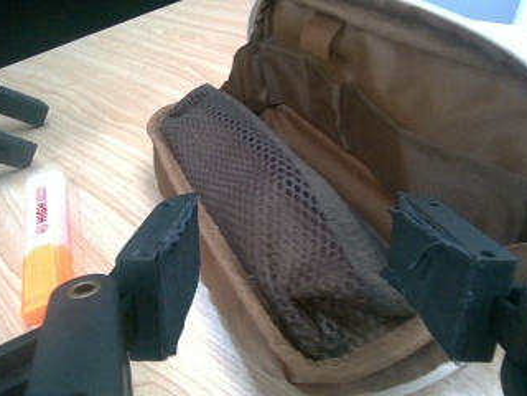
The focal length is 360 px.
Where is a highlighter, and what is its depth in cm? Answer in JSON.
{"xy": [48, 269], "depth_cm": 19.3}
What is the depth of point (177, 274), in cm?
7.9
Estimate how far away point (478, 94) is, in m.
0.126
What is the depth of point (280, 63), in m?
0.244
